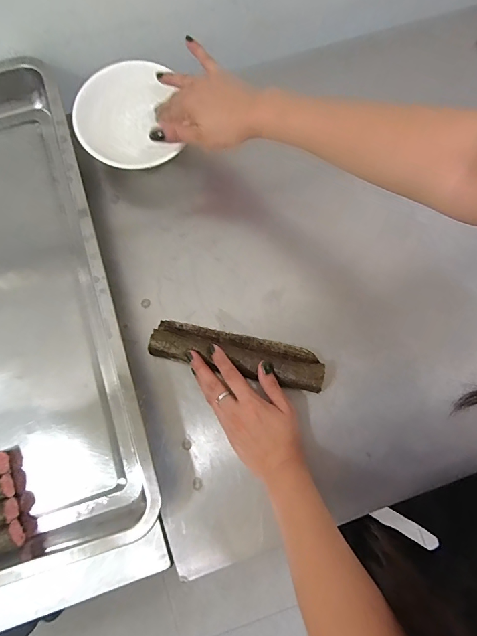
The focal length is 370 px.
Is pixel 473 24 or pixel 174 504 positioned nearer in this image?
pixel 174 504

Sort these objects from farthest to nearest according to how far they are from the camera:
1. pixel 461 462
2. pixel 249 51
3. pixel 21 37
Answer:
pixel 249 51
pixel 21 37
pixel 461 462

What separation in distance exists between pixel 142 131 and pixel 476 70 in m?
0.481

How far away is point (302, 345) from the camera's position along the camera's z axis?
0.459 metres

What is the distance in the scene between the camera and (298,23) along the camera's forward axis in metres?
0.561

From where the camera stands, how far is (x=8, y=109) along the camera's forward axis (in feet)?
1.766

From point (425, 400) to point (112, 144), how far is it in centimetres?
49.6

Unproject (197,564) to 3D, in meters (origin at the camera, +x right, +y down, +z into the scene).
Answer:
(-0.045, 0.272, 0.401)

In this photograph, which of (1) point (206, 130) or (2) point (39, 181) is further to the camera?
(2) point (39, 181)

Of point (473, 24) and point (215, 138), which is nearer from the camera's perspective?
point (215, 138)

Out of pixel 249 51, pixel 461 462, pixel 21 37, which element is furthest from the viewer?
pixel 249 51

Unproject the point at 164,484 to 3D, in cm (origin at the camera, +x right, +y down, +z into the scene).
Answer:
(-8.3, 18.9, 41.9)

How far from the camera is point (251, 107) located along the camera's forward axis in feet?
1.261

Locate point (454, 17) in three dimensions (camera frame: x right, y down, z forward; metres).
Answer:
(0.315, -0.433, 0.550)

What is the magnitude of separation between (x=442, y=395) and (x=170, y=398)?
0.320 metres

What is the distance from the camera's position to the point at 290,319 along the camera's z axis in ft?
1.543

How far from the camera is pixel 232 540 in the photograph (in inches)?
16.10

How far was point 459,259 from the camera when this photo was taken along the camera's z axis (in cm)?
46.5

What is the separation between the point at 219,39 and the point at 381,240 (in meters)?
0.368

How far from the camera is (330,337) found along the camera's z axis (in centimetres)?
46.6

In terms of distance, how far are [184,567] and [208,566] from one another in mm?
26

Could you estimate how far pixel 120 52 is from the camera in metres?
0.547

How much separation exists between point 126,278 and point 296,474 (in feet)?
1.006
